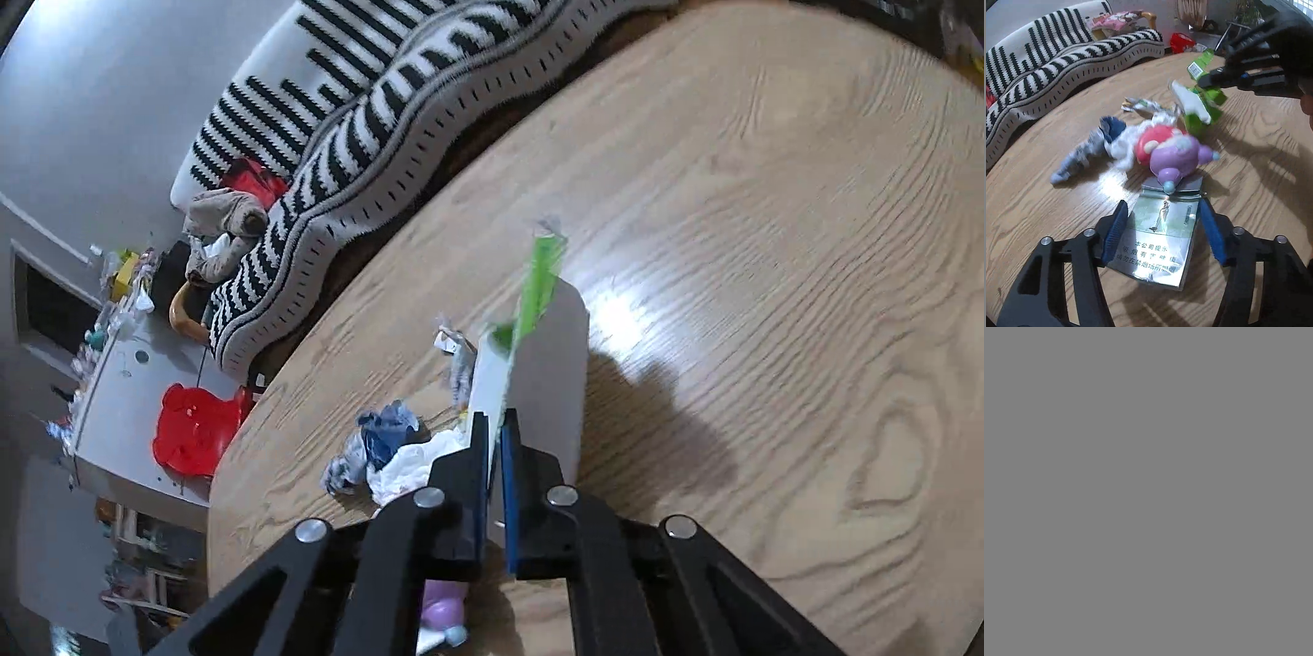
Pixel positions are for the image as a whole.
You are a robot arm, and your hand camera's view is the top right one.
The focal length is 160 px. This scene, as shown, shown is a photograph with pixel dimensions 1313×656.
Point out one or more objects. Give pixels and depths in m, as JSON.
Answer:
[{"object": "bench", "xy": [1262, 156], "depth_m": 0.174}, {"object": "pack", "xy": [1159, 241], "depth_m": 0.096}]

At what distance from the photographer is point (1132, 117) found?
0.809ft

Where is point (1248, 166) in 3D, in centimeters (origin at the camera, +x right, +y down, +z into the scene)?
(12.6, 0.4, 16.8)

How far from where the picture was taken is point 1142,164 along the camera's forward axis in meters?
0.151

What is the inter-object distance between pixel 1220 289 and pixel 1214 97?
7.92 inches

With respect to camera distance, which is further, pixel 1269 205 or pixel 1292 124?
pixel 1292 124

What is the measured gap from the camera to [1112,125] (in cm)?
19.3

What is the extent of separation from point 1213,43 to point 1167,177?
2.649 meters

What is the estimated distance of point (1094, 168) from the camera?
196 millimetres

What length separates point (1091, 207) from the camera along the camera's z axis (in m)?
0.164

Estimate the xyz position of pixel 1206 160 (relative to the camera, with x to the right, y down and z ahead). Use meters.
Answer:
(0.051, -0.003, 0.131)

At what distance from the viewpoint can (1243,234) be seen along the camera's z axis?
0.217 ft

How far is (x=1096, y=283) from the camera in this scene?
46 millimetres

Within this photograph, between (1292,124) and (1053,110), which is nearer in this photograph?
(1292,124)

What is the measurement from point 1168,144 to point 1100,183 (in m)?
0.099

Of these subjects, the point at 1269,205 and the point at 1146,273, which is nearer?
the point at 1146,273

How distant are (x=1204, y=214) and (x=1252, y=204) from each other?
88 mm

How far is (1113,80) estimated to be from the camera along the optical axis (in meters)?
0.359
